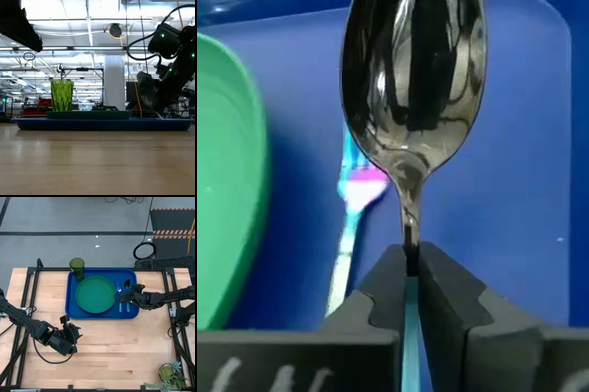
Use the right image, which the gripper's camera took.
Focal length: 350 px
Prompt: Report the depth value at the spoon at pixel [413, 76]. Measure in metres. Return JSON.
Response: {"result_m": 0.101}

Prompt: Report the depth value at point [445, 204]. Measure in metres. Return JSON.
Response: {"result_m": 0.162}

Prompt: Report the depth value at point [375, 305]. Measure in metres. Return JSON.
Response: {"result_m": 0.067}

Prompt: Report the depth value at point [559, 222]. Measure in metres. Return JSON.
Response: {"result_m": 0.147}

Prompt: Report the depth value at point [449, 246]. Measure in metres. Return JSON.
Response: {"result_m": 0.154}

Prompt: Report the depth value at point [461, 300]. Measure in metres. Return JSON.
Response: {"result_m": 0.070}

